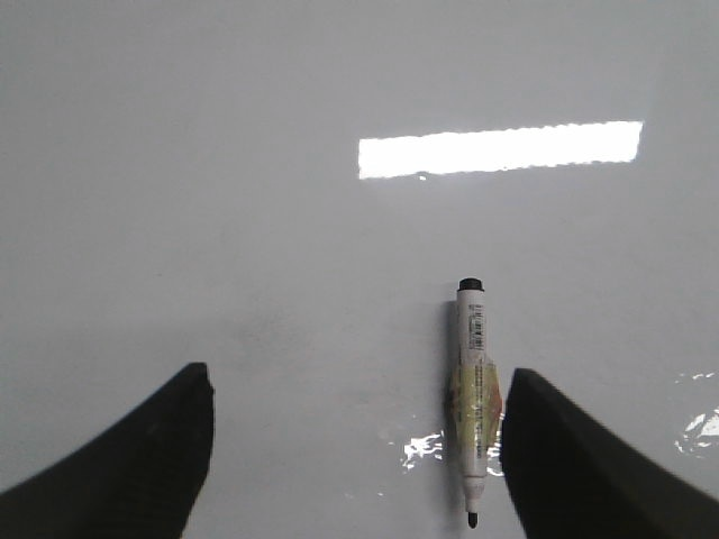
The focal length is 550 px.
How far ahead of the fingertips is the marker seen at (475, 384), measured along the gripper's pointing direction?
159 mm
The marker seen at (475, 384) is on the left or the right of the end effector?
Right
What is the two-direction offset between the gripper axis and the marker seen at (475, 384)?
65 mm right and 104 mm down
